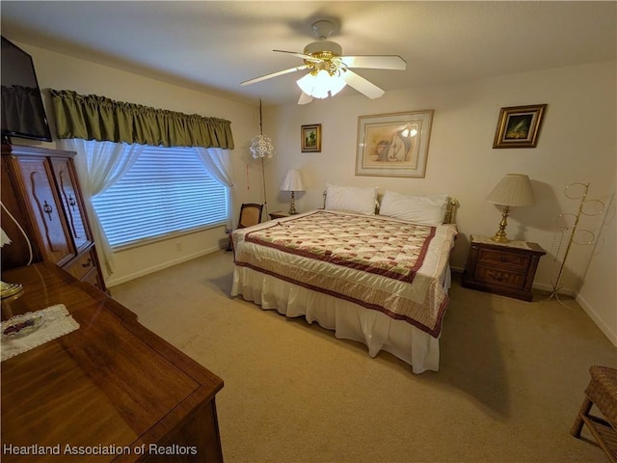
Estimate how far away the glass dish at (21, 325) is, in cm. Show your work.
Endpoints: (2, 329), (44, 322)
True span ~ 15.1 cm
Span in pixels = sqrt((44 - 2)**2 + (329 - 322)**2) = 43 px
Focal length ~ 240 px
Distance from the camera = focal length * true span / span in pixels = 240 * 15.1 / 43 = 84.3 cm
